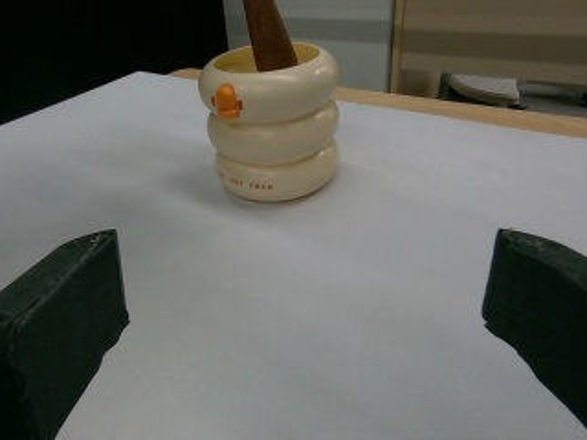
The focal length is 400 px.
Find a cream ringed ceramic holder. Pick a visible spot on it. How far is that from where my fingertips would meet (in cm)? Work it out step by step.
Where the fingertips would meet: at (300, 242), depth: about 11.2 cm
Cream ringed ceramic holder: at (274, 120), depth: about 27.0 cm
Forward = object depth - fingertip depth = 27.0 - 11.2 = 15.8 cm
Right of the fingertips: about -0.5 cm
Down from the fingertips: about -7.4 cm
Total distance = sqrt(forward^2 + right^2 + down^2) = sqrt(15.8^2 + (-0.5)^2 + (-7.4)^2) = 17.5 cm
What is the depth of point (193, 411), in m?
0.18
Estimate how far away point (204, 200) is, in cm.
32.7
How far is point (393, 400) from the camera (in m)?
0.18
